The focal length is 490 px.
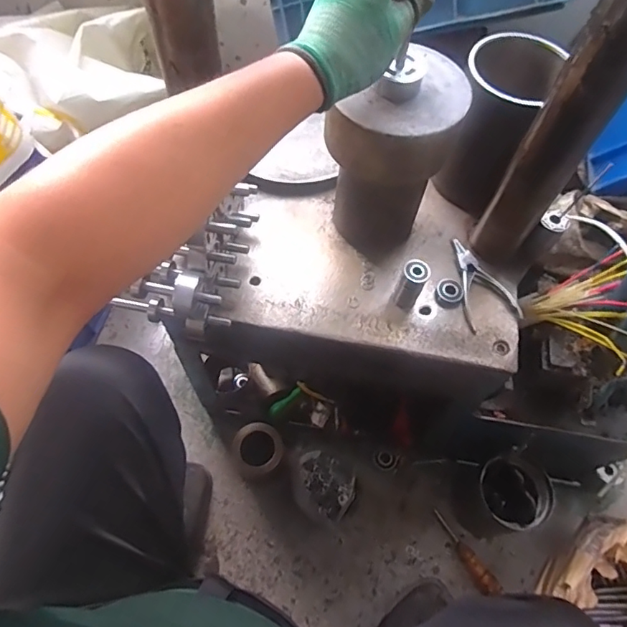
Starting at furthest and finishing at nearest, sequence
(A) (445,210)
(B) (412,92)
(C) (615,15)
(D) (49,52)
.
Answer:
1. (D) (49,52)
2. (A) (445,210)
3. (B) (412,92)
4. (C) (615,15)

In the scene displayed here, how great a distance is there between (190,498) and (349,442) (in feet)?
1.039

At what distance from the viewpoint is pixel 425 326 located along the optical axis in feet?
2.033

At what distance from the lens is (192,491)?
880 millimetres

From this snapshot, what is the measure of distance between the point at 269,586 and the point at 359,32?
0.859m

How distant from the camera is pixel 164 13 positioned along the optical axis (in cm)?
44.9

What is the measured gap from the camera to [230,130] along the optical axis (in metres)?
0.340

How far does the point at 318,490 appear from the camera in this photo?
3.016 feet

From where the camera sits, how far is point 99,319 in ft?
3.436

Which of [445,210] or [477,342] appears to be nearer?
[477,342]

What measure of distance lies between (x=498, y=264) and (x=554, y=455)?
0.553m

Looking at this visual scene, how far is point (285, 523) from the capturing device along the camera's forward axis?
0.893m

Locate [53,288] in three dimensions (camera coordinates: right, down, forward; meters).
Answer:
(-0.155, -0.015, 0.291)

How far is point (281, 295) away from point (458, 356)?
0.771 ft

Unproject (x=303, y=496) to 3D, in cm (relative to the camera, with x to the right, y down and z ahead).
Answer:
(-1.9, 32.9, 87.8)

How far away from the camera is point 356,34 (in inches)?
14.83

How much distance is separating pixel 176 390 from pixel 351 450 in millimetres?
381

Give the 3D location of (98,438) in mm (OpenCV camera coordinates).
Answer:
(-223, 130, 506)

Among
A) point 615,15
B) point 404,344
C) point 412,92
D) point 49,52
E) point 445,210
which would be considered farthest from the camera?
point 49,52

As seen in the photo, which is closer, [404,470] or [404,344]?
[404,344]

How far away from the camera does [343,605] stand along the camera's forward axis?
846mm

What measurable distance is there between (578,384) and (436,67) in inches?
18.99

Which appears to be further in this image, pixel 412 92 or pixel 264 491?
pixel 264 491
